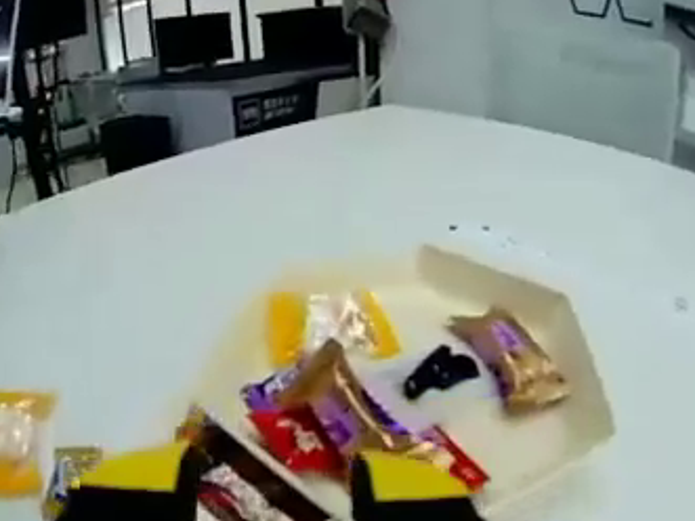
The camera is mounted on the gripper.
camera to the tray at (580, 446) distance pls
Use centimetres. The camera is 16.7cm from the tray at (580, 446).
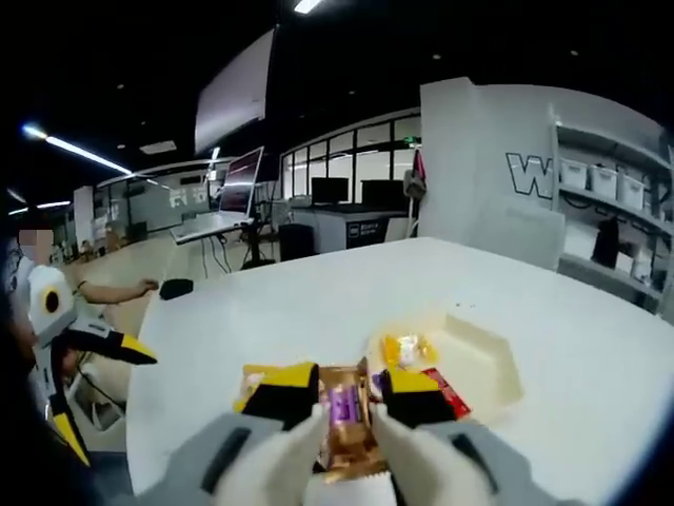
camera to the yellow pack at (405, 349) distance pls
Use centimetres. The camera is 26.3cm from the yellow pack at (405, 349).
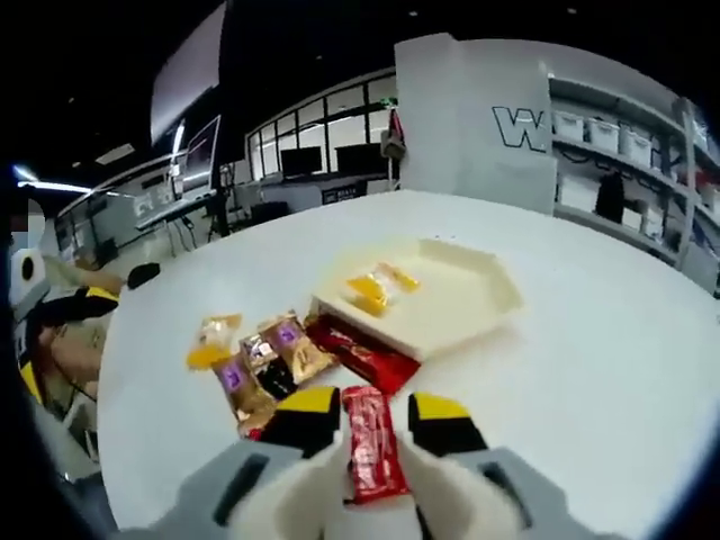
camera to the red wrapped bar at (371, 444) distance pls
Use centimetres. The camera is 8.5cm from the red wrapped bar at (371, 444).
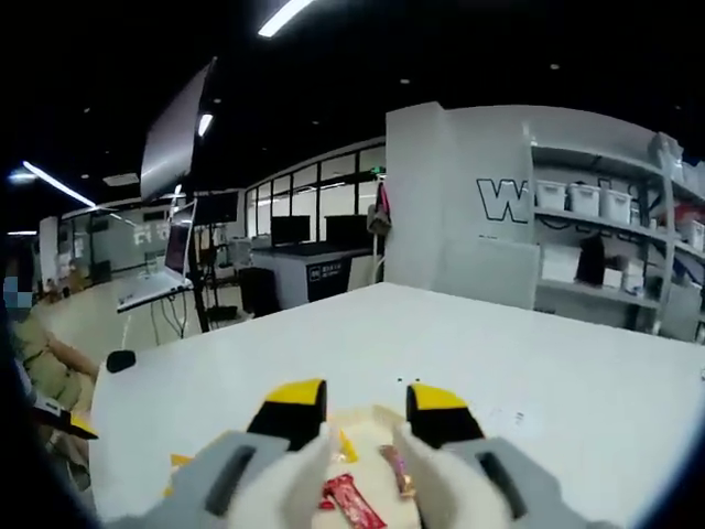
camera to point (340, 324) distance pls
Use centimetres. The camera is 64.1cm from point (340, 324).
